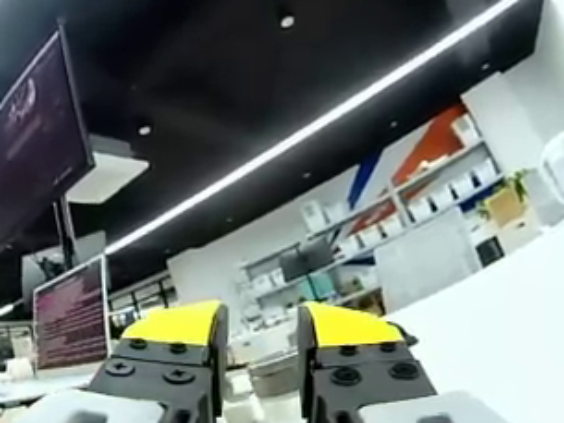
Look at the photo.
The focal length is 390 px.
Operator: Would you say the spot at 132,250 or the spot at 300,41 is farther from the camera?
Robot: The spot at 132,250
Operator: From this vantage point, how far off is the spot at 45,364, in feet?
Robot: 2.5 feet
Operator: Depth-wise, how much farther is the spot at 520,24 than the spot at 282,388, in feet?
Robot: 12.4 feet
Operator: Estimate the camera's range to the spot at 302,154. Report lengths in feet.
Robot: 16.5 feet
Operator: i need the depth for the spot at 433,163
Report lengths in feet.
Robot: 16.6 feet
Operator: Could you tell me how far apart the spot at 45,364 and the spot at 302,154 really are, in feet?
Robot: 14.7 feet
